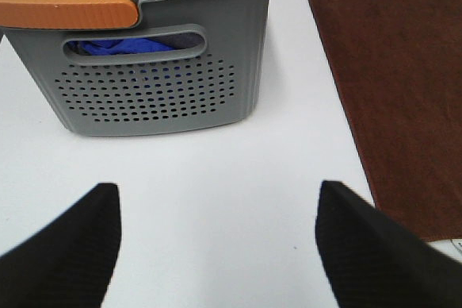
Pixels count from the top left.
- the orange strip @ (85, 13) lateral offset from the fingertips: 3.7 inches to the left.
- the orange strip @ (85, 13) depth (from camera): 11.5 inches.
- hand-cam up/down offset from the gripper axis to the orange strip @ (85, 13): 1.3 inches up.
